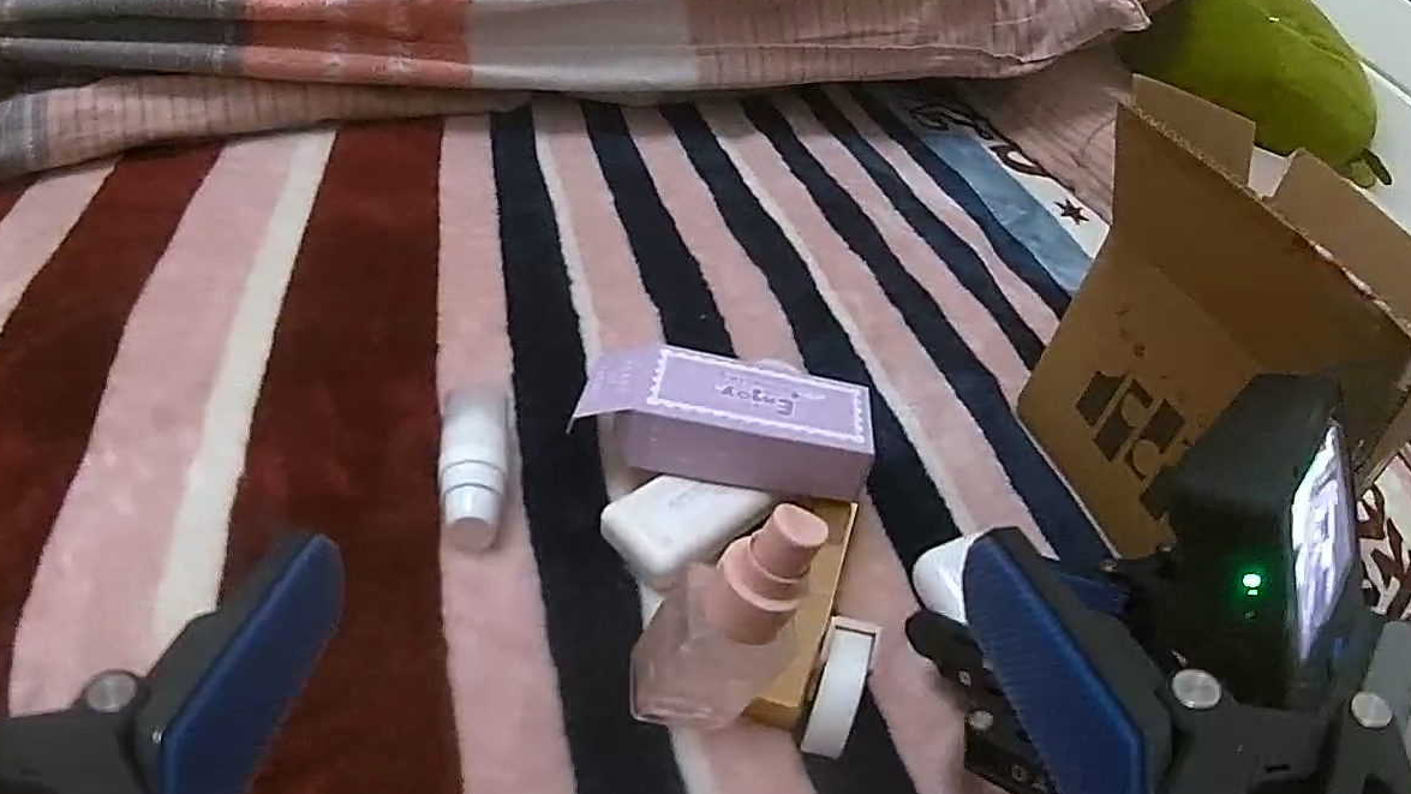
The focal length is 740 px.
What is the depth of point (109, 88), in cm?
36.5
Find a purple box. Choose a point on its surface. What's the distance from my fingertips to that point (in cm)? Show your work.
Where the fingertips would meet: at (651, 510), depth ~ 13.1 cm
Purple box: at (706, 418), depth ~ 25.0 cm
Forward = object depth - fingertip depth = 25.0 - 13.1 = 11.9 cm
Right of the fingertips ~ 1.9 cm
Down from the fingertips ~ 0.0 cm
Total distance = sqrt(forward**2 + right**2 + down**2) = sqrt(11.9**2 + 1.9**2 + 0.0**2) = 12.1 cm
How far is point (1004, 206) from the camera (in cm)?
53.8
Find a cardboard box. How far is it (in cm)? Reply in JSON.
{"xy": [1213, 282], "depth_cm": 21.6}
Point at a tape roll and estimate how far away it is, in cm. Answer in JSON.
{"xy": [847, 651], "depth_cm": 19.0}
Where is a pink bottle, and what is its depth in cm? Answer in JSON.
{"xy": [719, 640], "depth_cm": 18.0}
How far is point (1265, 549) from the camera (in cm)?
10.5
